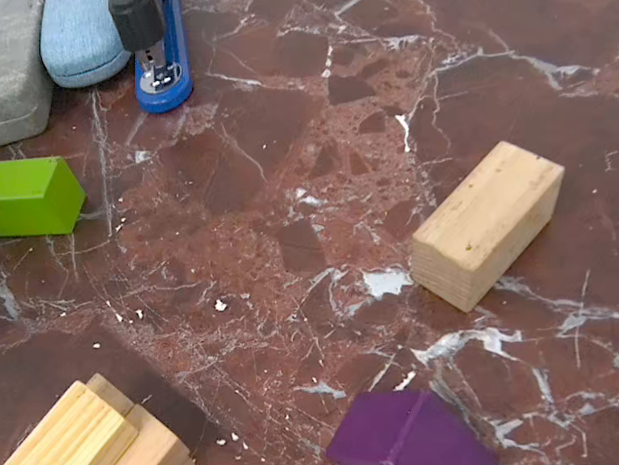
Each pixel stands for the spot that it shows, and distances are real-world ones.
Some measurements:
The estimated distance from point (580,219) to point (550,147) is 4.4 cm.
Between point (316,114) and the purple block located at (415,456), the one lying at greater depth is point (316,114).
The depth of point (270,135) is 33.9 cm.
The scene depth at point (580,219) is 26.8 cm.
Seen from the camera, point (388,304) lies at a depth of 25.6 cm.
